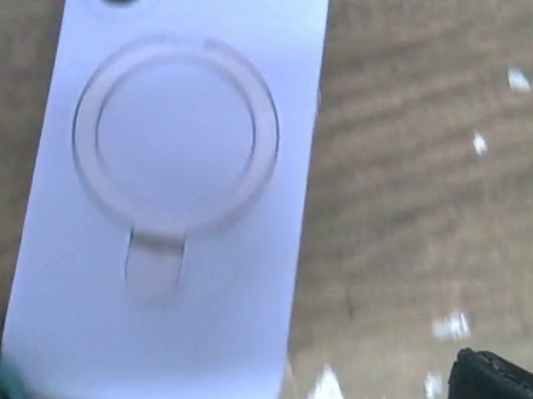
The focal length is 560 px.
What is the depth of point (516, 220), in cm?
15.8
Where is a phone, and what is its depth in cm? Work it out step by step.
Position in the image: (154, 293)
Edge pixels: (42, 134), (307, 170)
Apparent size = √((307 - 42)² + (170 - 134)²) = 267 px
True size ≈ 7.4 cm
Depth = focal length × true size / apparent size = 560 × 7.4 / 267 = 15.5 cm
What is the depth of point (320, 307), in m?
0.157
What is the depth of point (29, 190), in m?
0.166
